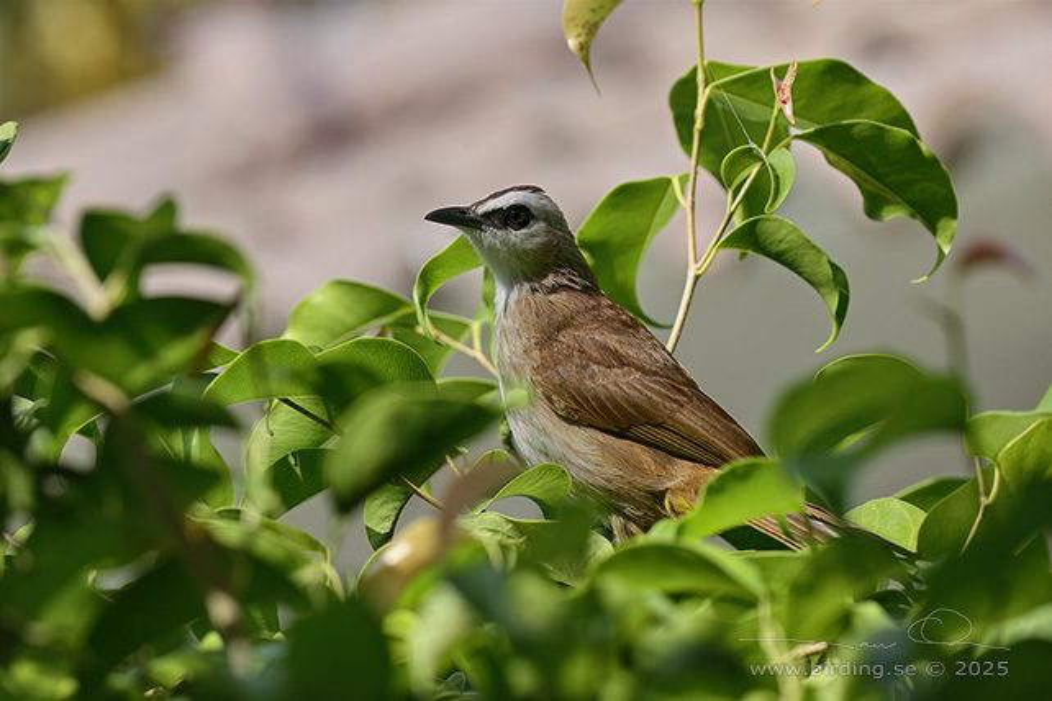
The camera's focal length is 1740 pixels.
Find the depth of the green leaf seen at (757, 105).
1: 19.7 in
2: 11.1 in
Answer: 1: 19.7 in
